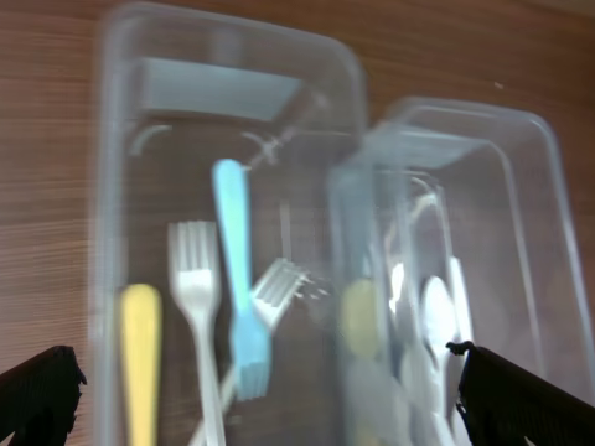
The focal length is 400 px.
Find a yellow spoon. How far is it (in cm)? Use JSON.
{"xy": [140, 316], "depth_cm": 24.2}
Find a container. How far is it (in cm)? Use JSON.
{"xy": [228, 87], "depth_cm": 25.0}
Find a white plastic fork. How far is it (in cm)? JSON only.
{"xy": [275, 289], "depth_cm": 28.5}
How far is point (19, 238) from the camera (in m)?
0.24
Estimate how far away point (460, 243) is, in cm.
35.0
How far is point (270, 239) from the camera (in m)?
0.29
